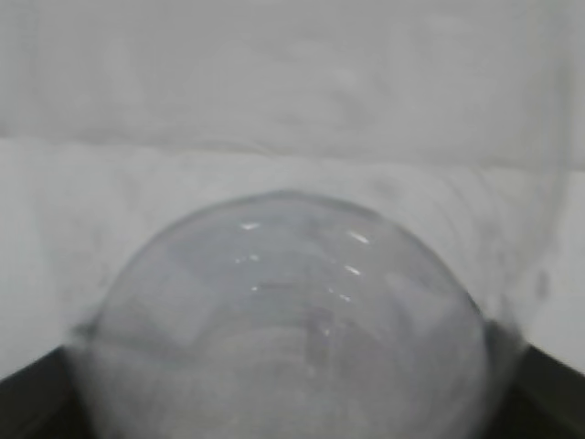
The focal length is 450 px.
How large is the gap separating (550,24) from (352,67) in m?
0.13

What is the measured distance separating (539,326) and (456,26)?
19.3 cm

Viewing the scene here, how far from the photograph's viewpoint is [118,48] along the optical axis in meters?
0.31

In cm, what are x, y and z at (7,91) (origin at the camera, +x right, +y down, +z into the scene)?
(-21.5, -8.4, 33.9)

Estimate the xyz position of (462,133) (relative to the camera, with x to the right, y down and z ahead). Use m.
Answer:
(0.126, -0.052, 0.336)

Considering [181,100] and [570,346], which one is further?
[181,100]

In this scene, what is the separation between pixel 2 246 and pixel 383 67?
26.2 cm

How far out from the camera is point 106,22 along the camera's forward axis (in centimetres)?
30.4

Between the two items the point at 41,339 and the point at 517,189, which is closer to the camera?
the point at 41,339

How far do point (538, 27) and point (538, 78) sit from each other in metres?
0.04

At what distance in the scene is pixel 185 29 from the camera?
304 millimetres

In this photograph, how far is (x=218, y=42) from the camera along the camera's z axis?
1.006 ft

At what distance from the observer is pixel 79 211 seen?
0.28 meters

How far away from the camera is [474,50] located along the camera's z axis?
305 millimetres

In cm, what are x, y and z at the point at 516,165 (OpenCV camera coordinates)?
(16.7, -2.8, 34.0)

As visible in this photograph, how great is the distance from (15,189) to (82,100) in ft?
0.27

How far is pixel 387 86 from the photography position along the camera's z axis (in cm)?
31.8

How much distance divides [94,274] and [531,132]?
314 mm

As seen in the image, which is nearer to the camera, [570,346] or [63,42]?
[570,346]

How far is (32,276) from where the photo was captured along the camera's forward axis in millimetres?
240

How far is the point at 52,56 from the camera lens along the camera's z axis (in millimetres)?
320
